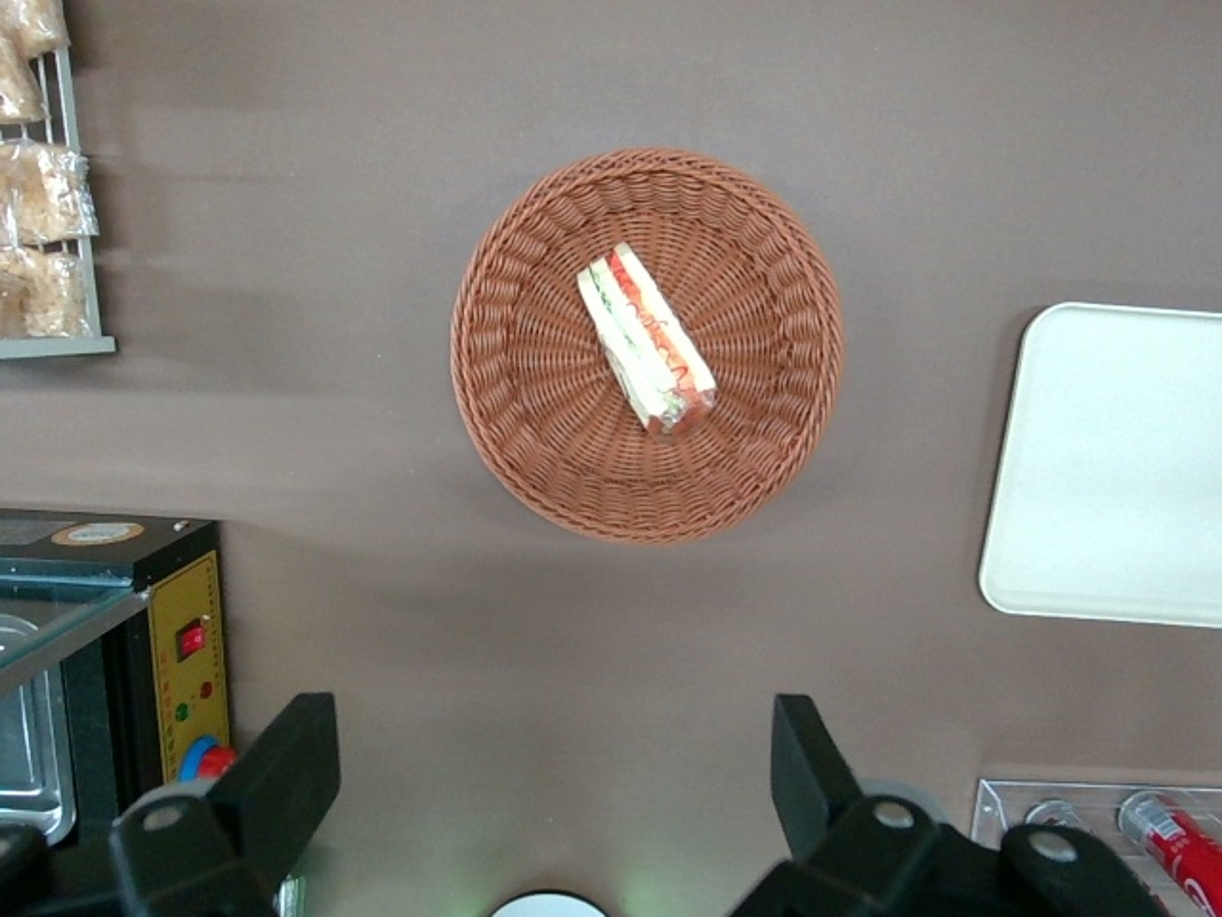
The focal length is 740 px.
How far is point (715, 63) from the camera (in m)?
0.560
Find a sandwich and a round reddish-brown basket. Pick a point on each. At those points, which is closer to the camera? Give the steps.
Sandwich: at (648, 342), depth: about 50.8 cm
Round reddish-brown basket: at (537, 402), depth: about 60.7 cm
Depths: 50.8 < 60.7
Closer: sandwich
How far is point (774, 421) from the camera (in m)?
0.592
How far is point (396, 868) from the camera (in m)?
0.709
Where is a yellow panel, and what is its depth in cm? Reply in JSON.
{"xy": [188, 660], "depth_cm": 59.0}
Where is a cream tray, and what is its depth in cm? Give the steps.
Pixel: (1117, 469)
Opposite edges: (1098, 620), (1119, 306)
Apparent size = sqrt((1119 - 1098)^2 + (620 - 306)^2) = 315 px
True size: about 26.9 cm
Distance from the camera = focal length * true size / apparent size = 740 * 26.9 / 315 = 63.2 cm
